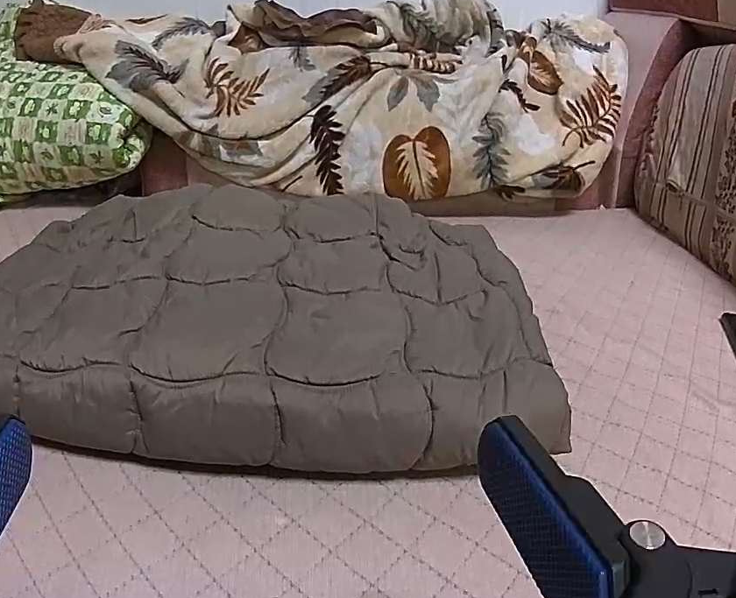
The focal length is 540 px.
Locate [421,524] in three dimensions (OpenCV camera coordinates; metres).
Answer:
(0.041, 0.149, 0.336)

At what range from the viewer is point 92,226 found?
0.52m

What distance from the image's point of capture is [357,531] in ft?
1.08

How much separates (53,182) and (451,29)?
0.77 m

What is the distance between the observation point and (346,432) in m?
0.34

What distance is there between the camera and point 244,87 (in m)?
0.84

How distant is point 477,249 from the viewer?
53.4cm

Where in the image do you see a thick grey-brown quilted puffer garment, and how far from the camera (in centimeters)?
(242, 340), 36.8 centimeters

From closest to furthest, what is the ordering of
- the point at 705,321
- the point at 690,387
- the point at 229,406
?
the point at 229,406, the point at 690,387, the point at 705,321

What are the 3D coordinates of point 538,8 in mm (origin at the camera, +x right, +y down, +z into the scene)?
(403, -613, 1016)

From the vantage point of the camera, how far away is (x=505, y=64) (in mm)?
876

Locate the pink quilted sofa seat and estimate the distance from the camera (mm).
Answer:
(229, 567), 298 mm

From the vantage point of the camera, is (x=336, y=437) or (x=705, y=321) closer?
(x=336, y=437)

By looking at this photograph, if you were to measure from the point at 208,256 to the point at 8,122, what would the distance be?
1.909 ft

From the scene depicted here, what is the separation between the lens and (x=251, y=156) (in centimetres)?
79.2

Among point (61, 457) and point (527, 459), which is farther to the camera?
point (61, 457)

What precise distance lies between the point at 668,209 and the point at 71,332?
853mm

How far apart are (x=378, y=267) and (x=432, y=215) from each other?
412mm

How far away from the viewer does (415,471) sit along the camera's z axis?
0.38 metres
